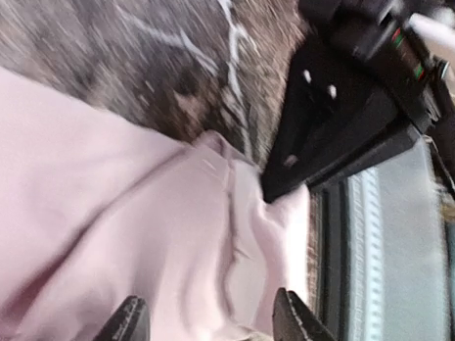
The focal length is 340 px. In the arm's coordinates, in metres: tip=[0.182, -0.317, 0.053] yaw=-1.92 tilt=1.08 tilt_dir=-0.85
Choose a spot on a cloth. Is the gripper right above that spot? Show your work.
Cloth: at (76, 210)
Where the gripper would land: (150, 303)
Offset right in the image: about -0.032 m
Offset up in the image: about 0.033 m
Image right, in the arm's axes = (cos(yaw), sin(yaw)) = (cos(-1.92), sin(-1.92)) = (-0.342, -0.940)
Image up, in the arm's axes = (-sin(yaw), cos(yaw)) = (0.940, -0.342)
Move = offset right * image right + offset up * image up = -0.032 * (-0.342, -0.940) + 0.033 * (0.940, -0.342) = (0.042, 0.019) m
Goal = tip + move = (0.182, -0.317) + (0.042, 0.019) = (0.224, -0.298) m
Distance to move = sqrt(0.042^2 + 0.019^2) = 0.046 m
Lined up (within 0.02 m)? 0.046 >= 0.02, so no
